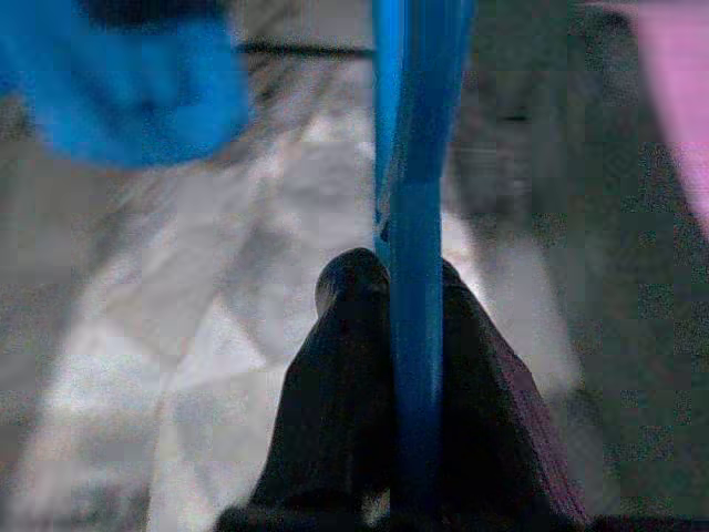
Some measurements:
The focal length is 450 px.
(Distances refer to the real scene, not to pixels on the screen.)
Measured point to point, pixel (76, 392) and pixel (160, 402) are 136 mm apart.
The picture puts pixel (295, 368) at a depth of 65 mm.
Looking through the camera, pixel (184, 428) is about 677 mm away.
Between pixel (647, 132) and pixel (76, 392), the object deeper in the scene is pixel (76, 392).
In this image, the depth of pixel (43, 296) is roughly 794 mm.
